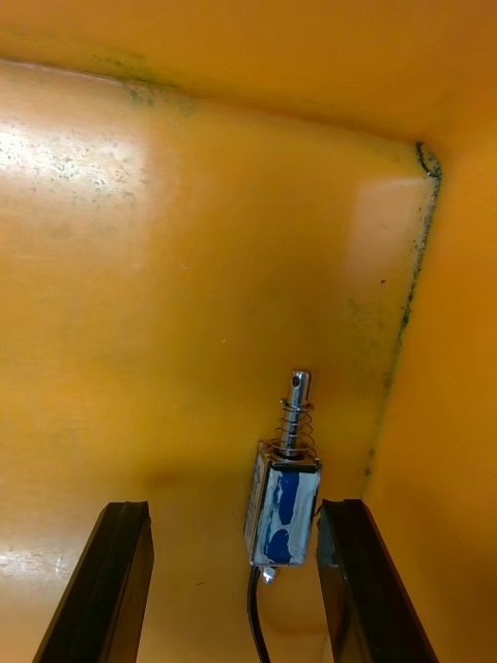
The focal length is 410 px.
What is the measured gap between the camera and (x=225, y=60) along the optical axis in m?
0.079

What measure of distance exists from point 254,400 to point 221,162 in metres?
0.064

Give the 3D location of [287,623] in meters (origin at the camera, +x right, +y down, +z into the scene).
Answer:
(0.016, 0.101, 0.134)

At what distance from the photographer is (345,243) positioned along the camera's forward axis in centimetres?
10.9

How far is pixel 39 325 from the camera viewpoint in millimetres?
104

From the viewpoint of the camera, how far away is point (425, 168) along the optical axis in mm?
107

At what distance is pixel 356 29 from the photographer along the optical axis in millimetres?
64

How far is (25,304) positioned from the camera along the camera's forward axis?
103 mm

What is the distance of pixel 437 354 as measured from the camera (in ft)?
0.341

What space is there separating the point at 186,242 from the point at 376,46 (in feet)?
0.191

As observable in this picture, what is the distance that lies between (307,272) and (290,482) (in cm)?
5.6

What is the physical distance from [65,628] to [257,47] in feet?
0.351

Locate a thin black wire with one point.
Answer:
[254,622]

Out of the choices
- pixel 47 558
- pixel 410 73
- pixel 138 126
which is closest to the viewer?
pixel 410 73

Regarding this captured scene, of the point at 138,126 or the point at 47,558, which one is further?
the point at 47,558

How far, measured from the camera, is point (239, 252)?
0.107m

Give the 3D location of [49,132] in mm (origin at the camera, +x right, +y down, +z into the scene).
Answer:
(-45, -45, 95)

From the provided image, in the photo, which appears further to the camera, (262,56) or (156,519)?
(156,519)
